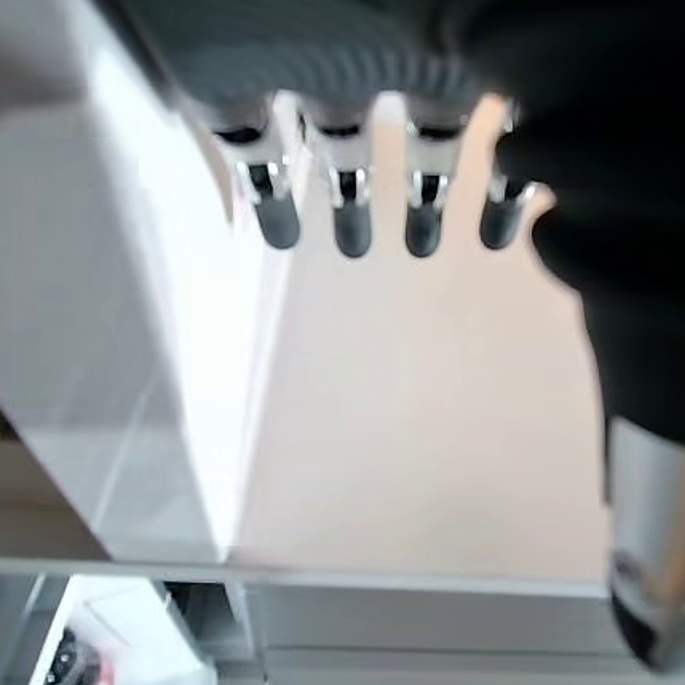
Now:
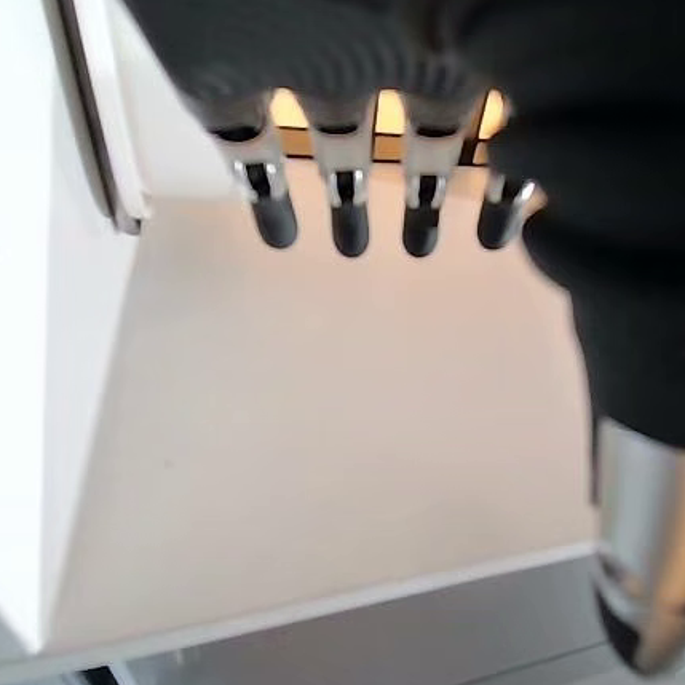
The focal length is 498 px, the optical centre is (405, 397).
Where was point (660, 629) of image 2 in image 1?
on the gripper
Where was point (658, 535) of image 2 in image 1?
on the gripper
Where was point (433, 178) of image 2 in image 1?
on the gripper
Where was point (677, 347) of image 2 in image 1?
on the gripper
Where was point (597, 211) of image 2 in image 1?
on the gripper
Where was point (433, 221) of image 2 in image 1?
on the gripper
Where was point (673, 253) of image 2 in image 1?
on the gripper
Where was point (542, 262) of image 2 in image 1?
on the gripper
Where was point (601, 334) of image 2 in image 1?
on the gripper
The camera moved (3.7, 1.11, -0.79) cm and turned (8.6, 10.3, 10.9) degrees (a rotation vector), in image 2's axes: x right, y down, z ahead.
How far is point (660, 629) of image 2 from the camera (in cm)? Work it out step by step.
Same point in image 1: it moves with the camera, so can't triangulate
Depth: about 8.6 cm
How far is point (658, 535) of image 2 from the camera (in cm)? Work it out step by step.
Same point in image 1: it moves with the camera, so can't triangulate
Depth: about 7.8 cm
